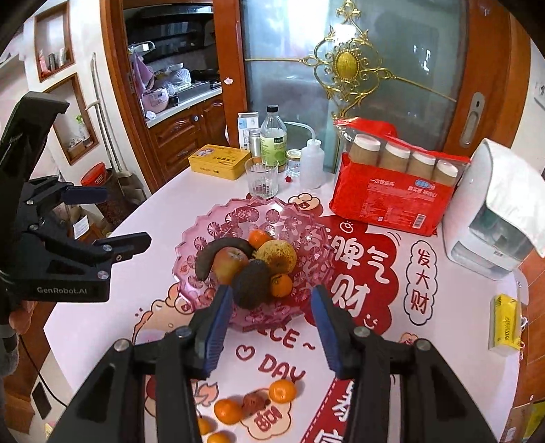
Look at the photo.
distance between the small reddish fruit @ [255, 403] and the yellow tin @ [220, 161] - 59.0 centimetres.
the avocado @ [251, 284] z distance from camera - 31.7 centimetres.
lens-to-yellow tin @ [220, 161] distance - 60.8 centimetres.
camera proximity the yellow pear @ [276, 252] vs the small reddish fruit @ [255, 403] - The small reddish fruit.
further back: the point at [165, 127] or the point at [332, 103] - The point at [165, 127].
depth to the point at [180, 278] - 32.4 centimetres.
